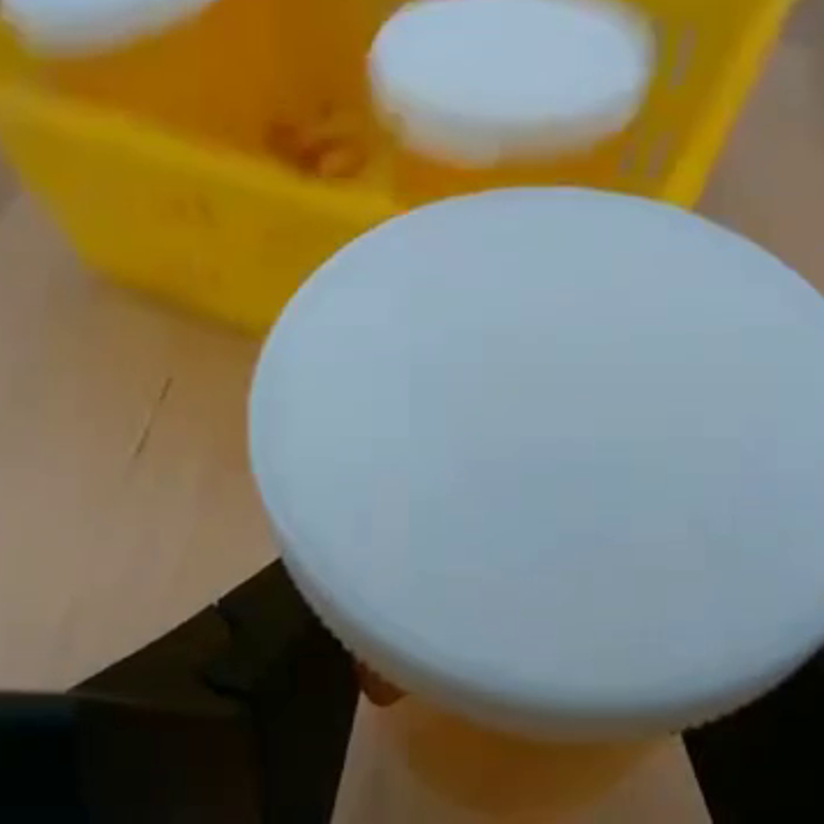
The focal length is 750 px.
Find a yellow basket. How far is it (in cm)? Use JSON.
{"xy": [211, 227], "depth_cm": 13.6}
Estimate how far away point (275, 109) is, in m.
0.202
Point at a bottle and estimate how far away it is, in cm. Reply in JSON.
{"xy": [160, 54], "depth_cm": 16.2}
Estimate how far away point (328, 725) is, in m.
0.084
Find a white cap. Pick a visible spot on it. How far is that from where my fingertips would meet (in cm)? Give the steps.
Where the fingertips would meet: pixel (485, 546), depth ~ 11.0 cm
White cap: pixel (513, 72), depth ~ 11.3 cm
Forward = object depth - fingertip depth = 11.3 - 11.0 = 0.3 cm
Right of the fingertips ~ 0.5 cm
Down from the fingertips ~ -7.1 cm
Distance = sqrt(forward**2 + right**2 + down**2) = sqrt(0.3**2 + 0.5**2 + (-7.1)**2) = 7.1 cm
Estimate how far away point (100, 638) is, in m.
0.127
